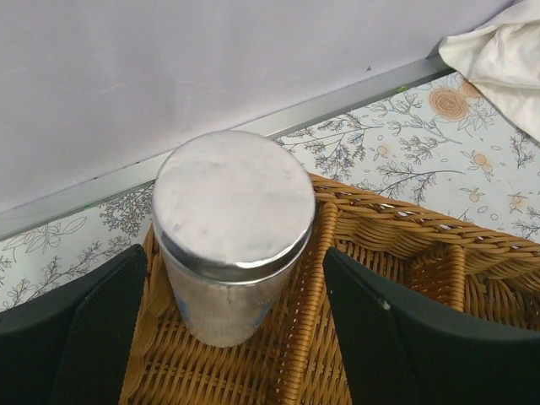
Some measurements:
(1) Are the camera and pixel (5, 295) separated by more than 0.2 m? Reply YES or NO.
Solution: YES
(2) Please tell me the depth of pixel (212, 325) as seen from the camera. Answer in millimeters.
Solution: 175 mm from the camera.
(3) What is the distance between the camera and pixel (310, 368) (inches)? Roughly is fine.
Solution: 10 in.
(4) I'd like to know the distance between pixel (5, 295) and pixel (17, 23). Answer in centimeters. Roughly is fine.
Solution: Close to 19 cm.
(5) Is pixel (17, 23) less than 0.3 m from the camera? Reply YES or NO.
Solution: YES
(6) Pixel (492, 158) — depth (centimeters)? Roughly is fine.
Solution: Roughly 36 cm.
